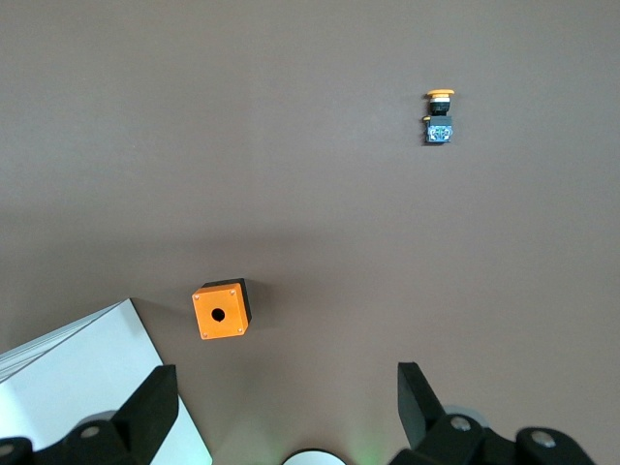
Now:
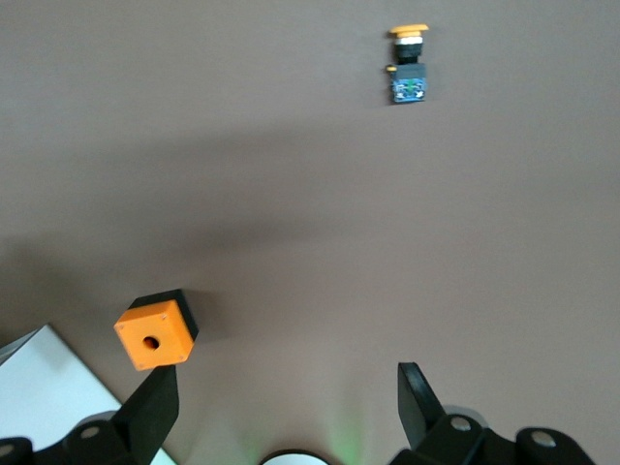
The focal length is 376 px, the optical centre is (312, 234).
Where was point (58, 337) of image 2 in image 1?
[135, 310]
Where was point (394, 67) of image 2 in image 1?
[429, 117]
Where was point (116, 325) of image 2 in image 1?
[193, 297]
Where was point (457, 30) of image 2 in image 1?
[475, 97]
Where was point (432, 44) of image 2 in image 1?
[456, 105]
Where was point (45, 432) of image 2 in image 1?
[121, 378]
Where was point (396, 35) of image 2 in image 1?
[431, 96]
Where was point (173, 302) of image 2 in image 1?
[239, 285]
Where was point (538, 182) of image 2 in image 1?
[538, 214]
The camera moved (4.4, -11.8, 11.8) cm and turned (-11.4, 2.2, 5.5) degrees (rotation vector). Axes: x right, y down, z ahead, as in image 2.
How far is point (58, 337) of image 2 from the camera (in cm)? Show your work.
Match in image 1: (135, 310)
Lens distortion: small
With the camera's turn undone = (135, 310) rotated by (11.4, -2.2, -5.5) degrees = (126, 252)
Disparity in y = 252 - 337 = -85 px
Pixels from centre = 252 - 234 = 18 px
Depth = (focal length × move down - pixels from centre × move ahead) / disparity = (376 × (-11.8) - 18 × 11.8) / (-85) = (-4436.8 - 212.4) / (-85) = -4649.2 / (-85) = 54.7 cm
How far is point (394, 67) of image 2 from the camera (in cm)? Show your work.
Match in image 1: (429, 117)
Lens distortion: small
With the camera's turn undone = (429, 117) rotated by (11.4, -2.2, -5.5) degrees = (407, 19)
Disparity in y = 19 - 67 = -48 px
Pixels from centre = 19 - 234 = -215 px
Depth = (focal length × move down - pixels from centre × move ahead) / disparity = (376 × (-11.8) - (-215) × 11.8) / (-48) = (-4436.8 - (-2537)) / (-48) = -1899.8 / (-48) = 39.6 cm
